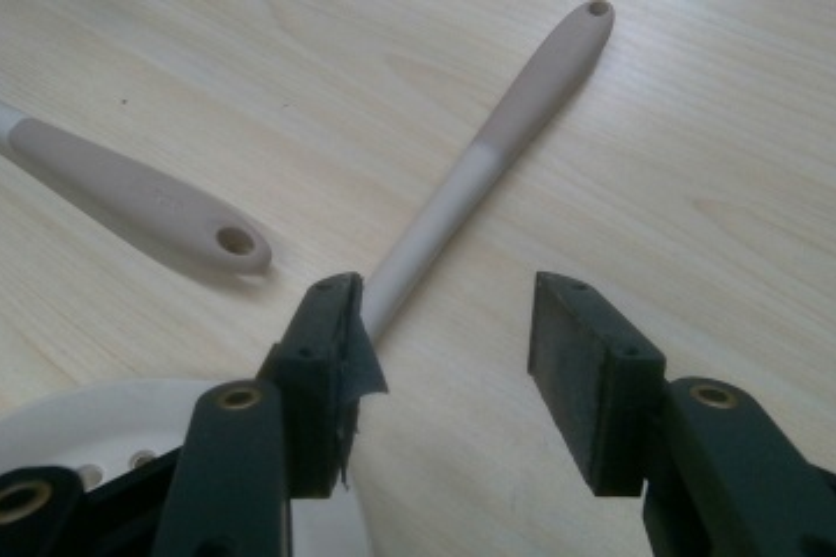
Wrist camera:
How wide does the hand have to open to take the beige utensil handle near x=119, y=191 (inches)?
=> Approximately 0.9 in
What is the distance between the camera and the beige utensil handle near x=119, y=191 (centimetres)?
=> Approximately 17.5 cm
